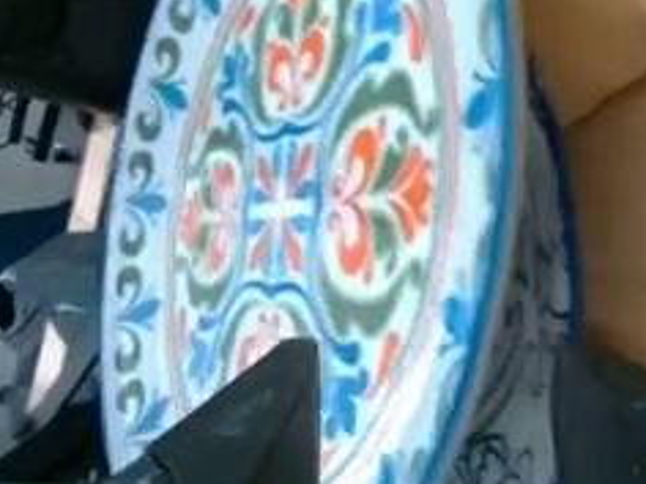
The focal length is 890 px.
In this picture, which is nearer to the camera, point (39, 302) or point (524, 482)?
point (524, 482)

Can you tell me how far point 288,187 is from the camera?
225mm

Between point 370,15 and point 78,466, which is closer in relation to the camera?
point 370,15

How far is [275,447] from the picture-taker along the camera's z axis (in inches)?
2.93

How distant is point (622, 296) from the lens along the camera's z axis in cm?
16.2

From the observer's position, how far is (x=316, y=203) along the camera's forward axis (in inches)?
8.31

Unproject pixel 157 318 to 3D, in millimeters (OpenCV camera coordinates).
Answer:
(-51, 24, 280)

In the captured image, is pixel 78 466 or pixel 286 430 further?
pixel 78 466

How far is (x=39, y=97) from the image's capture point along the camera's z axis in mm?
322

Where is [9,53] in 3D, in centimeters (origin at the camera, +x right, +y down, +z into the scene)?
(-10.5, -6.4, 30.2)

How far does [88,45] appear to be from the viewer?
311 mm

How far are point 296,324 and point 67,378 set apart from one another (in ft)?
0.500

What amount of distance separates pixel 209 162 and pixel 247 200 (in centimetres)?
2.9

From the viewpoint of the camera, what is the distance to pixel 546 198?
149 millimetres

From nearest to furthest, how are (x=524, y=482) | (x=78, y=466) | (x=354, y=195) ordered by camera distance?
(x=524, y=482) < (x=354, y=195) < (x=78, y=466)

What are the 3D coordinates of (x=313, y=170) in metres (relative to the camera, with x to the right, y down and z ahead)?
(-0.002, -0.017, 0.214)

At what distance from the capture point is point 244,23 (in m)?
0.254

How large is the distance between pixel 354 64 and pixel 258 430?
13.8 centimetres

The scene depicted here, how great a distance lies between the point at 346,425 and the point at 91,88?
0.190 m

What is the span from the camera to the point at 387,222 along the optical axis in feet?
0.593

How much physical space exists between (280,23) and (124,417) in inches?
5.11

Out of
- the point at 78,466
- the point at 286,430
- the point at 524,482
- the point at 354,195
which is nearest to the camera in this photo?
the point at 286,430
